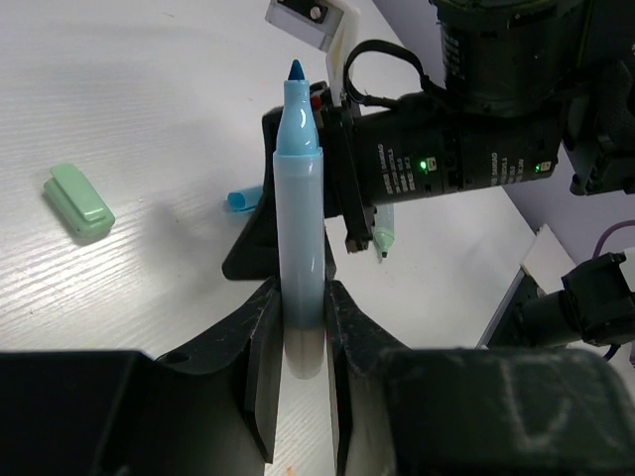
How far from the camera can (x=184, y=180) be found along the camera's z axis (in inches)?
11.63

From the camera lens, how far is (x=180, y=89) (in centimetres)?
33.3

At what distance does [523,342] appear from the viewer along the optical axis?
47.8 cm

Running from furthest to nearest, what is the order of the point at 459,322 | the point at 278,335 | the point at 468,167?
the point at 459,322 > the point at 468,167 > the point at 278,335

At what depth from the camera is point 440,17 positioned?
0.15 m

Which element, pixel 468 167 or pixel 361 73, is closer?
pixel 468 167

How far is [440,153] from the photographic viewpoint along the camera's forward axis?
205 millimetres

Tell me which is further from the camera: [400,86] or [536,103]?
[400,86]

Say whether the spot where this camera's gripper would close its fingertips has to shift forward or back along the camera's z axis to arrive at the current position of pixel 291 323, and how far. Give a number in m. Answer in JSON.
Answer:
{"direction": "back", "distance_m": 0.038}

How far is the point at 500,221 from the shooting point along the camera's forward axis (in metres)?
0.61

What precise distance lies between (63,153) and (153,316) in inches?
4.82

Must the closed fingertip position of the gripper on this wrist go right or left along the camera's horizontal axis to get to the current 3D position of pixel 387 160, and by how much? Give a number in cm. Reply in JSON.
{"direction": "right", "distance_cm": 4.2}

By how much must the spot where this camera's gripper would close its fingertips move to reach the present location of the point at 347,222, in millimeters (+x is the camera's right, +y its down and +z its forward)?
(21, -28, 72)

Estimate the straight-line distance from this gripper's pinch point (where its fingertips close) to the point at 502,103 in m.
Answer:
0.12

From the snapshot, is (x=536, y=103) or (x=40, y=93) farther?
(x=40, y=93)

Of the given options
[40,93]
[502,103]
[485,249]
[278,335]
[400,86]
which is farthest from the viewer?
[400,86]

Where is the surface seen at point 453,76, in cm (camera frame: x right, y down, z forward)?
(6.0, -7.5, 17.3)

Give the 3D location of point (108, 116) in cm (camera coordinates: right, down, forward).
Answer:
(-15.5, -9.3, 28.1)

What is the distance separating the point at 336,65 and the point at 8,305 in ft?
0.70

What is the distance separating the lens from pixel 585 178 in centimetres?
19.9

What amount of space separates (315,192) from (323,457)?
0.07 meters

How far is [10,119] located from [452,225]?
1.514 ft

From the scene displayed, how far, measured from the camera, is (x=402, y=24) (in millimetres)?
735

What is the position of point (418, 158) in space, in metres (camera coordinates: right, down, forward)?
(0.053, -0.046, 0.208)

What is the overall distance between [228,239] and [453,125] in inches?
7.05

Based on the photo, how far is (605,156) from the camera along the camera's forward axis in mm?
182

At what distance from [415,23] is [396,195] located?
64.3cm
